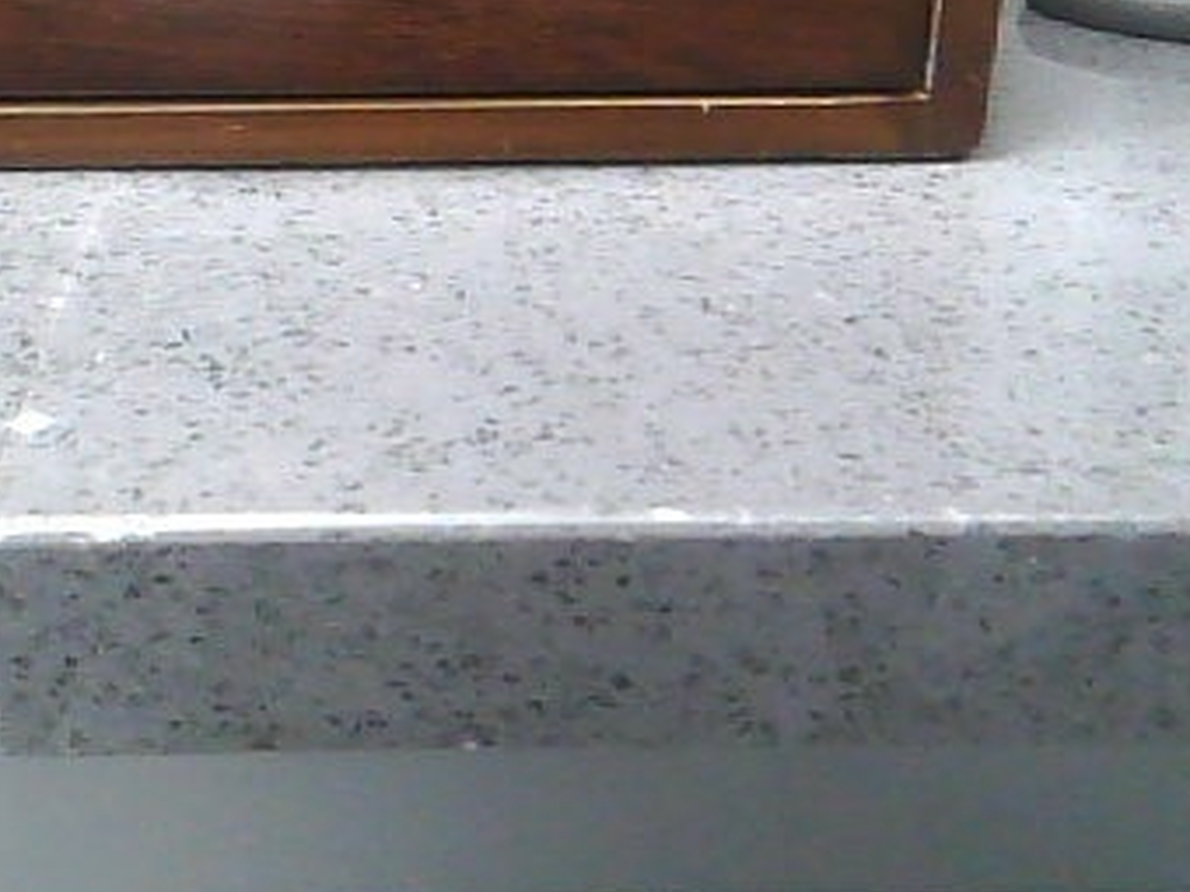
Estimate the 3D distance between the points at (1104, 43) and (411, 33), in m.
0.183
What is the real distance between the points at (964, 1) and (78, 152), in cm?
17.6
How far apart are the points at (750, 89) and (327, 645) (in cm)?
15.2
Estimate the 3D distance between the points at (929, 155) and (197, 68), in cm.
14.6
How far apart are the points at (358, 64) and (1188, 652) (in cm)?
18.0
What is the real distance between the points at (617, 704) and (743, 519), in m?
0.034
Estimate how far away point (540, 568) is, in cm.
23.9
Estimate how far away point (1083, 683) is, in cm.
24.7
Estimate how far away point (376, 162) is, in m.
0.347
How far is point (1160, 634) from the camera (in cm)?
24.3
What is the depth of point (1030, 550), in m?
0.239
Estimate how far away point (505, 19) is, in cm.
33.7
